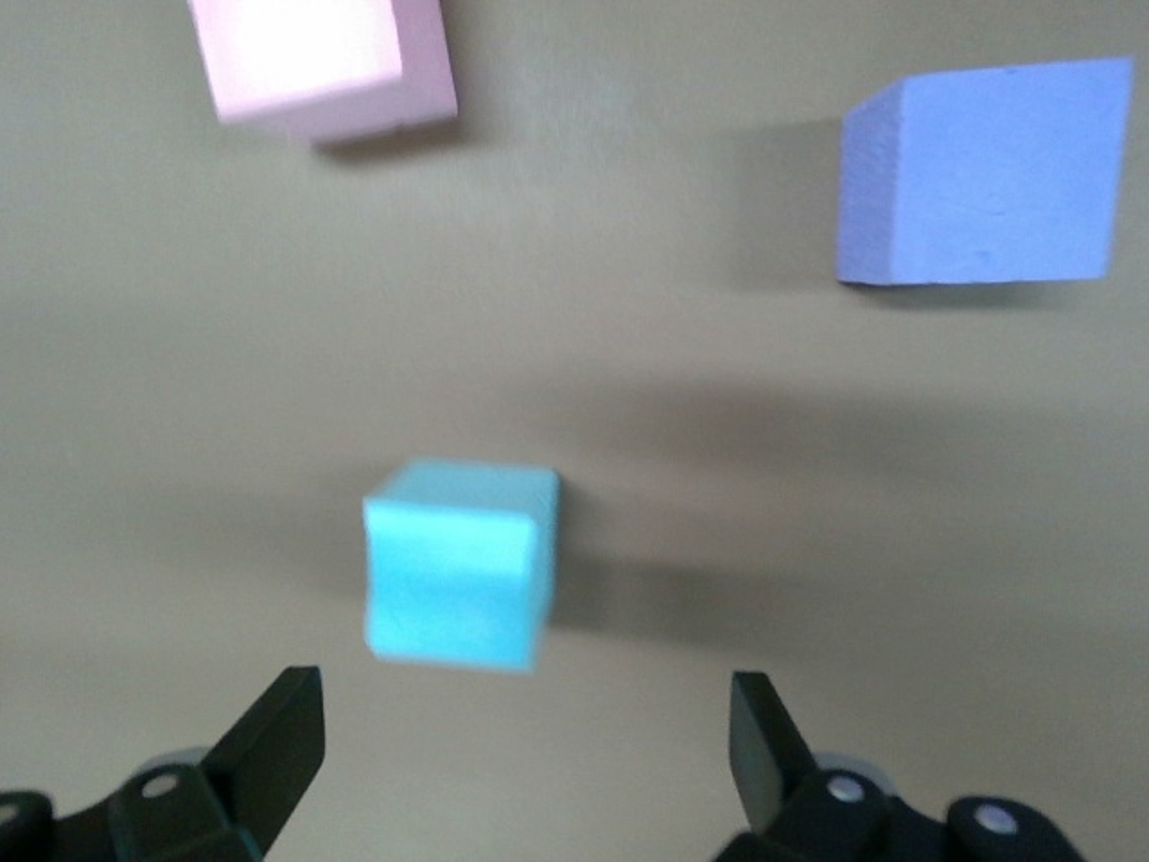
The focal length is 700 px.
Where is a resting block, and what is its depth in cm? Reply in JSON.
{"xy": [982, 171], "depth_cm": 20.3}
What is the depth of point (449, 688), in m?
0.334
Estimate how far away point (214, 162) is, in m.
0.287
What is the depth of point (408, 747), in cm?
34.4
